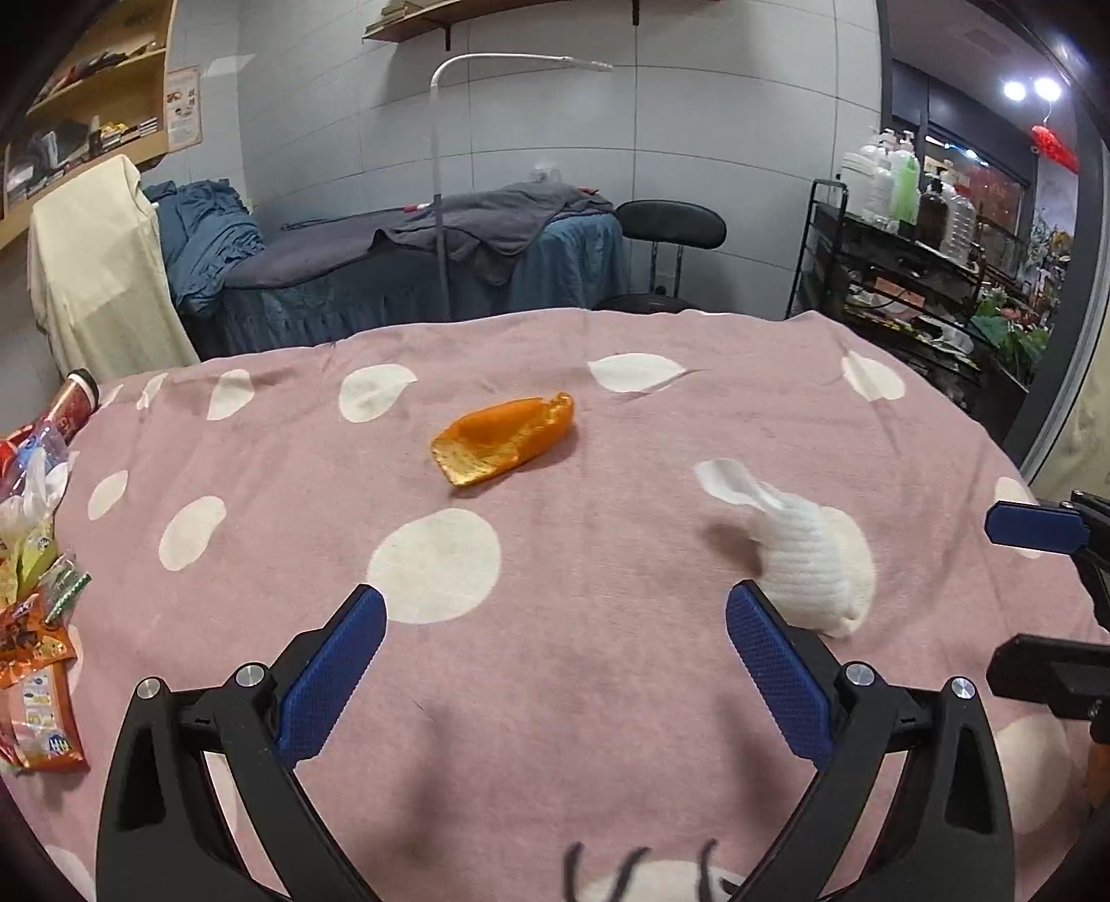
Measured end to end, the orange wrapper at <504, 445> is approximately 83 millimeters.
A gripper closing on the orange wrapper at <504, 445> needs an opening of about 36 millimeters.
